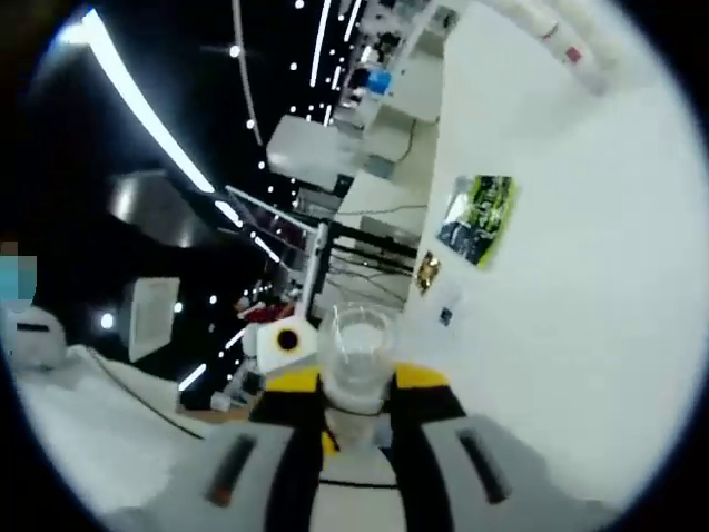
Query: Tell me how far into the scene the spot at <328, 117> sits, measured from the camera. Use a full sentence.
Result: Seen from the camera, the spot at <328, 117> lies at a depth of 185.0 inches.
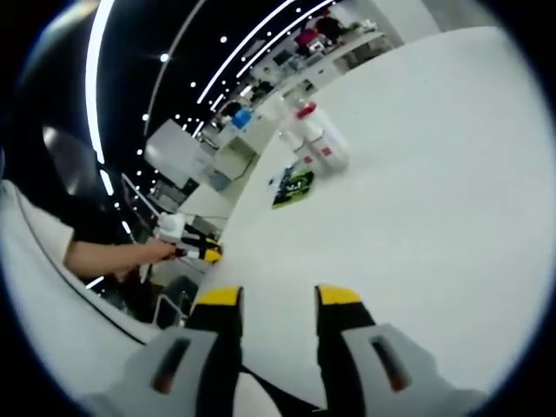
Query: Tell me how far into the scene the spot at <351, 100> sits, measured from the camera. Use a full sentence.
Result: Seen from the camera, the spot at <351, 100> lies at a depth of 18.8 inches.
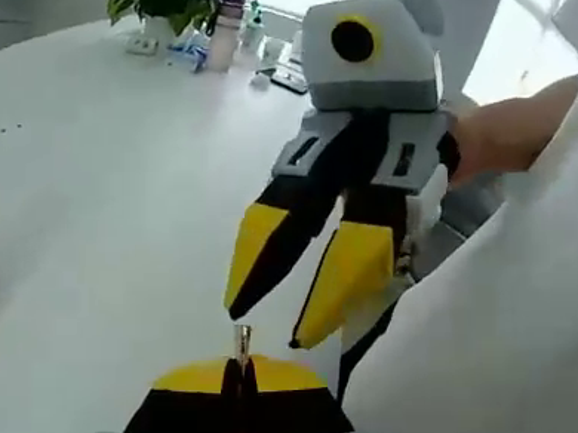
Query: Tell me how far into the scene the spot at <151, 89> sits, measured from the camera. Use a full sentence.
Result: Seen from the camera, the spot at <151, 89> lies at a depth of 24.3 inches.
